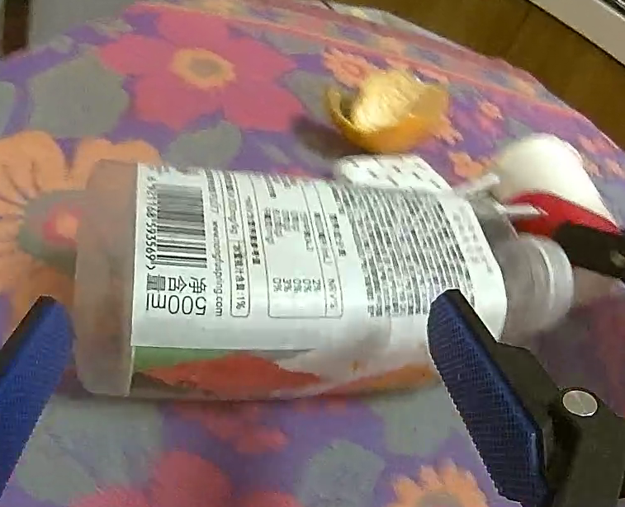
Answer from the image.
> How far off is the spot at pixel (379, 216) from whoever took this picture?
0.147 m
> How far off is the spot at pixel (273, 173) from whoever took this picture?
0.247 m
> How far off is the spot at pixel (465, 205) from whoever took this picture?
0.164 m
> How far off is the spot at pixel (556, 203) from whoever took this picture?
0.220 m
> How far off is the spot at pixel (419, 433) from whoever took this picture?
0.178 m
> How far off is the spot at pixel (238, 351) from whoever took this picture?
0.123 m
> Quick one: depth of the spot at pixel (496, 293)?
0.148 m
